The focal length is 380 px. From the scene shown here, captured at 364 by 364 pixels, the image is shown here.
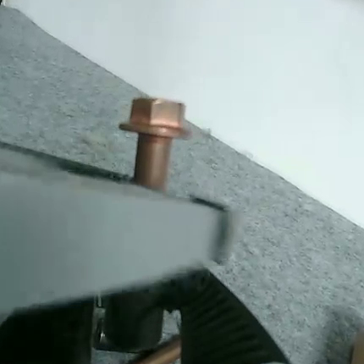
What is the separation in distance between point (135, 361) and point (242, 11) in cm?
39.4

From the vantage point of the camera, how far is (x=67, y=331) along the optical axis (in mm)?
85

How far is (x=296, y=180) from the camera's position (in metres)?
0.478

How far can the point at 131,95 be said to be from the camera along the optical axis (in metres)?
0.535

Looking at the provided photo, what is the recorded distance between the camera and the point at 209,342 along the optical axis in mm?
88

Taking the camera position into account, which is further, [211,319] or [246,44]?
[246,44]

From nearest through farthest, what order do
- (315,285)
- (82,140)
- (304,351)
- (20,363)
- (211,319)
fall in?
1. (20,363)
2. (211,319)
3. (304,351)
4. (315,285)
5. (82,140)

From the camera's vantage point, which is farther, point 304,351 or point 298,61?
point 298,61

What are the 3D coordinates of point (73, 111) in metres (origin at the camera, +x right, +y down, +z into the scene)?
(-0.127, -0.083, 0.442)

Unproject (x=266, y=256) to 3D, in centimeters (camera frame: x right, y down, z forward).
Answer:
(7.5, 6.7, 34.5)

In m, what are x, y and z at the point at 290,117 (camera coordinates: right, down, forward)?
(0.127, -0.076, 0.459)

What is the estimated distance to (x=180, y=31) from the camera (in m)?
0.503

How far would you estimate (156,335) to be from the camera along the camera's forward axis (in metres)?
0.115

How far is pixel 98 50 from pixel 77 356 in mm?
570

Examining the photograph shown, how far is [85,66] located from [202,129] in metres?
0.206

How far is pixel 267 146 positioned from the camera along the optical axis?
19.08 inches

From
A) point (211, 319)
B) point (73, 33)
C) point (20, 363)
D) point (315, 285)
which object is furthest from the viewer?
point (73, 33)

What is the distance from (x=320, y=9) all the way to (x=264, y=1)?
6.3cm

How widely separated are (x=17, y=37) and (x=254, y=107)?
1.224 feet

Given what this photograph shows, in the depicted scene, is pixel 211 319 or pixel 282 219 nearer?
pixel 211 319

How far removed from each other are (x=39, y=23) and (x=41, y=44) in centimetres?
8.2

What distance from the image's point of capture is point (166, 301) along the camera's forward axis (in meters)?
0.109

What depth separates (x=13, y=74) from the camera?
0.468 meters
